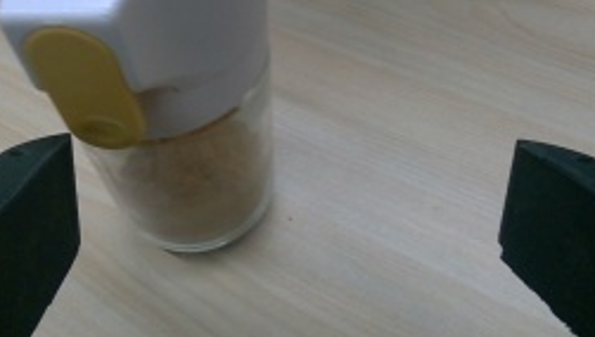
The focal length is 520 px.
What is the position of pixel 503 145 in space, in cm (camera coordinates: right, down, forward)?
(6.2, -0.7, 16.4)

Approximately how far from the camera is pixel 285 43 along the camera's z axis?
0.606 ft

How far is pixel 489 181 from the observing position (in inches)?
6.19

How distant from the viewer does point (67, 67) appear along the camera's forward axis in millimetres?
58

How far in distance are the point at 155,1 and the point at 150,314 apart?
0.095 meters

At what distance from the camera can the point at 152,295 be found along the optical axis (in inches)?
5.30

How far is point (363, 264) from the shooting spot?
0.142 m

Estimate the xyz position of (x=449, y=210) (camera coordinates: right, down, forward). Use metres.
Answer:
(0.042, 0.011, 0.152)

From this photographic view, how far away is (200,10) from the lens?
0.065 m

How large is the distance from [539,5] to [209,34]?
171 millimetres

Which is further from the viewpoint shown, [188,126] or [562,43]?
[562,43]

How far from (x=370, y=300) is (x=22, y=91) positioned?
0.133m

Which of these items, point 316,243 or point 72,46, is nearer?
point 72,46

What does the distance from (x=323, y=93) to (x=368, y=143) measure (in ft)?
0.079

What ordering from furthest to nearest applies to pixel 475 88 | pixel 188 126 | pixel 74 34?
1. pixel 475 88
2. pixel 188 126
3. pixel 74 34

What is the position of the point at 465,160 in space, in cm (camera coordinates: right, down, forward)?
(5.0, -0.3, 16.1)

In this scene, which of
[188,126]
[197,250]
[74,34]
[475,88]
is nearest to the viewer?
[74,34]

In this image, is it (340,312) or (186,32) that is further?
(340,312)

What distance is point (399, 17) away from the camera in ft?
0.635

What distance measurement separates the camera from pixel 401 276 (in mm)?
141

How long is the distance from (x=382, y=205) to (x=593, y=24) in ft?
0.368

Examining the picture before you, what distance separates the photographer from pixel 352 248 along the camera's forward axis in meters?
0.144

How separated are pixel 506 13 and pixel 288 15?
8.1 cm
